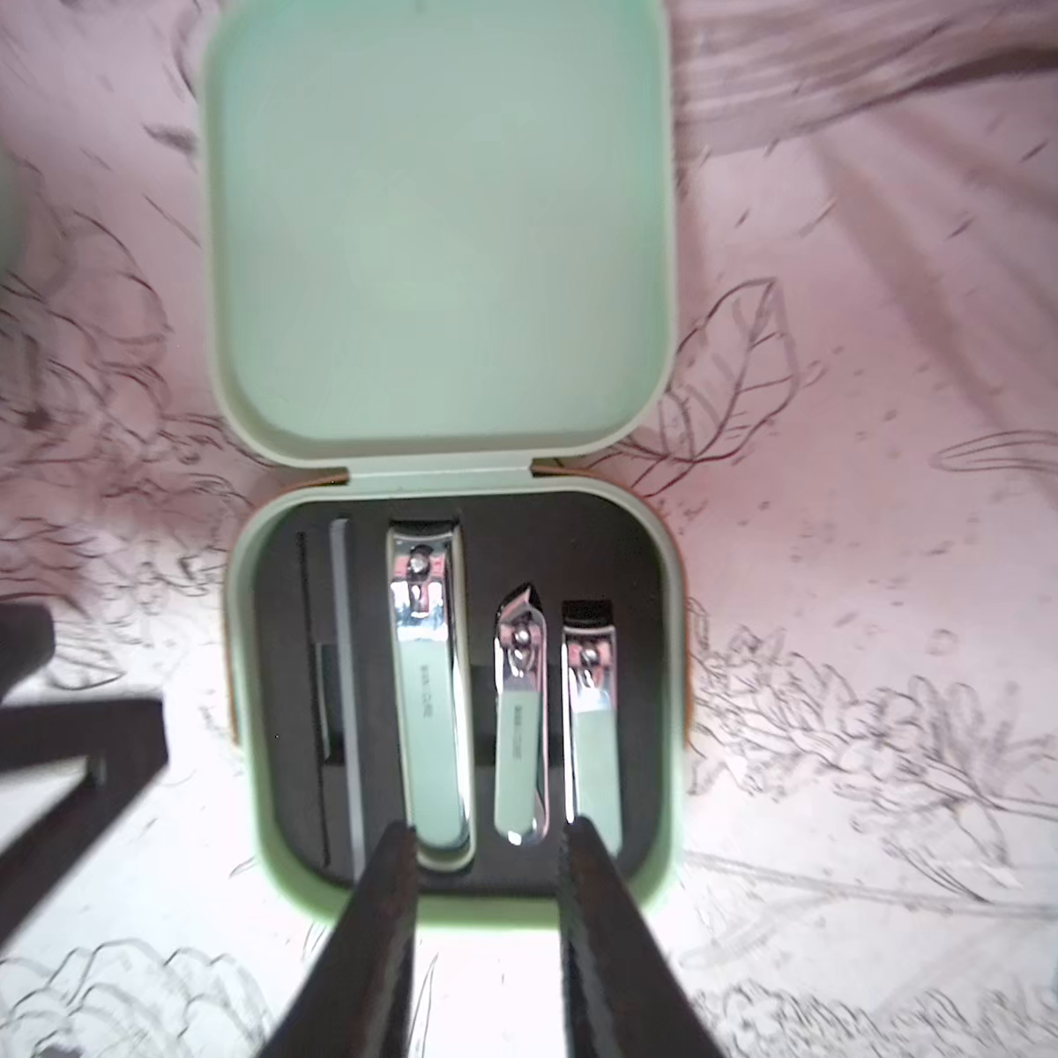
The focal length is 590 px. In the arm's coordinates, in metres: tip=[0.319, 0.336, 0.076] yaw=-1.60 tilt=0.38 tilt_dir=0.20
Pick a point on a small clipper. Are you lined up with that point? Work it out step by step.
Small clipper: at (433, 703)
Going straight down, the gripper lands at: (510, 717)
Offset right in the picture: about -0.019 m
Offset up in the picture: about 0.002 m
Picture right, in the arm's axes = (cos(yaw), sin(yaw)) = (cos(-1.60), sin(-1.60)) = (-0.029, -1.000)
Picture up, in the arm's axes = (-sin(yaw), cos(yaw)) = (1.000, -0.029)
Move = offset right * picture right + offset up * picture up = -0.019 * (-0.029, -1.000) + 0.002 * (1.000, -0.029) = (0.003, 0.019) m
Goal = tip + move = (0.319, 0.336) + (0.003, 0.019) = (0.322, 0.355) m
Distance to move = sqrt(0.003^2 + 0.019^2) = 0.019 m
Lined up (within 0.02 m)? 0.019 < 0.02, so yes
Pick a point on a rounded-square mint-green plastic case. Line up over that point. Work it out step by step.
Rounded-square mint-green plastic case: at (439, 145)
Going straight down, the gripper lands at: (510, 717)
Offset right in the picture: about -0.018 m
Offset up in the picture: about 0.129 m
Picture right, in the arm's axes = (cos(yaw), sin(yaw)) = (cos(-1.60), sin(-1.60)) = (-0.029, -1.000)
Picture up, in the arm's axes = (-sin(yaw), cos(yaw)) = (1.000, -0.029)
Move = offset right * picture right + offset up * picture up = -0.018 * (-0.029, -1.000) + 0.129 * (1.000, -0.029) = (0.130, 0.014) m
Goal = tip + move = (0.319, 0.336) + (0.130, 0.014) = (0.449, 0.350) m
Distance to move = sqrt(0.130^2 + 0.014^2) = 0.131 m
Lined up to begin with (within 0.02 m)? 0.131 >= 0.02, so no
